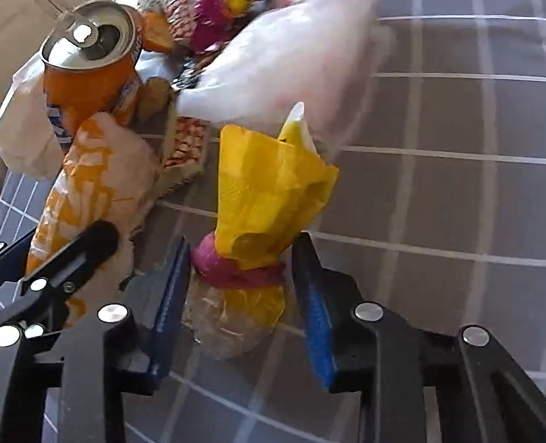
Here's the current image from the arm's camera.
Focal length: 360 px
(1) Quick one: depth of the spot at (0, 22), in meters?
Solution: 0.710 meters.
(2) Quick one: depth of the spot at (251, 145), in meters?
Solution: 0.099 meters.
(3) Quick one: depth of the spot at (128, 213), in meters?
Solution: 0.176 meters.
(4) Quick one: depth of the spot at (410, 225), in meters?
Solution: 0.132 meters.
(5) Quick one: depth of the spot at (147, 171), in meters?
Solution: 0.182 meters.
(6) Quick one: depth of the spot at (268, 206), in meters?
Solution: 0.102 meters.
